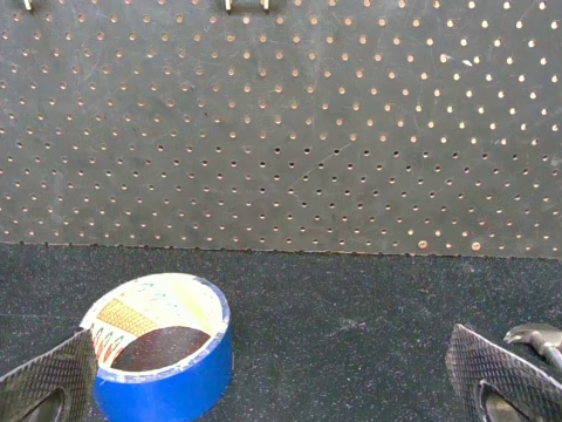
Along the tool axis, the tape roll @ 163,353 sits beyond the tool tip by 97 mm.
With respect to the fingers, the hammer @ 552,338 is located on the right.
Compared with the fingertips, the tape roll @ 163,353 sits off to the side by 85 mm to the left.
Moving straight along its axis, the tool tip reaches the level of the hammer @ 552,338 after 125 mm.
